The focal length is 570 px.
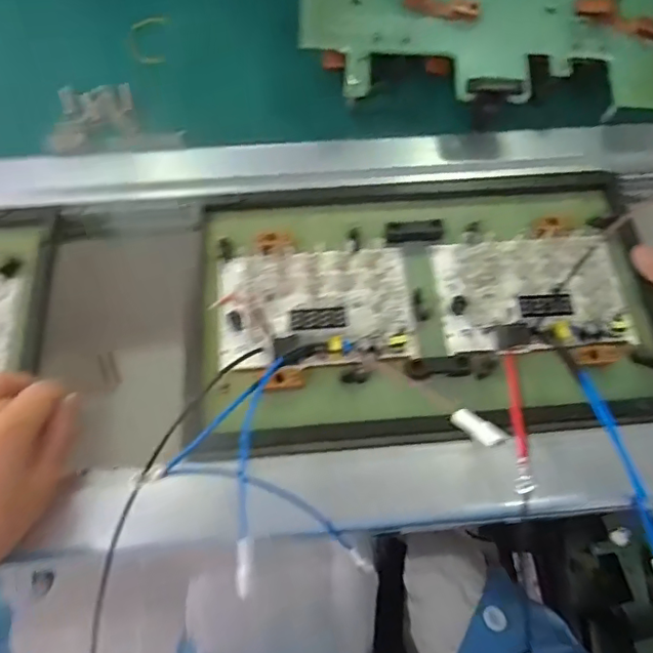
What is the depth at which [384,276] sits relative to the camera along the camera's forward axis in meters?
0.42

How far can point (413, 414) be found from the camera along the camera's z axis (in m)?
0.38

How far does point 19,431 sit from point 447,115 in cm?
39.7

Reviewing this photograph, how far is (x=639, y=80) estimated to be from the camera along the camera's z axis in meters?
0.45

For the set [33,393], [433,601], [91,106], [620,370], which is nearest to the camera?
[33,393]

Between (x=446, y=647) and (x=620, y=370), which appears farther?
(x=446, y=647)

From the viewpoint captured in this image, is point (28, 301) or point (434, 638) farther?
point (434, 638)

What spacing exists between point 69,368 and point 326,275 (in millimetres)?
240

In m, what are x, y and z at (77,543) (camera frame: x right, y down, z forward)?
(-0.143, 0.125, 0.332)

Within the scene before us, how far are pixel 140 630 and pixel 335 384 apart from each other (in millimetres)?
824

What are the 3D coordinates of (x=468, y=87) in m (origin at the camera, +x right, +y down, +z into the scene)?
(0.110, -0.184, 0.432)

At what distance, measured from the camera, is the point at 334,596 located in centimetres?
46.4

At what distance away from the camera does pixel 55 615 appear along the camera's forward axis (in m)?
0.96

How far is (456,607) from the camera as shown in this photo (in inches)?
19.57

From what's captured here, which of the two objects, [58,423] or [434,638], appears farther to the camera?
[434,638]

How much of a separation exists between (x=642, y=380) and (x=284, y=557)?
0.975 ft

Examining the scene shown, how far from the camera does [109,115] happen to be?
0.45 m

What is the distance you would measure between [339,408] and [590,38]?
0.37 meters

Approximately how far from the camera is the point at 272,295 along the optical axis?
1.356 ft

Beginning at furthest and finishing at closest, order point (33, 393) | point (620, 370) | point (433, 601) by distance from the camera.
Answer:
point (433, 601) → point (620, 370) → point (33, 393)

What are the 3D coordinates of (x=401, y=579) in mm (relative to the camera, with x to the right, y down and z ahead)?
(68, 228, 518)

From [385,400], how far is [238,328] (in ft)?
0.37

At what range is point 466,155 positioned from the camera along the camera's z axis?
49.1cm
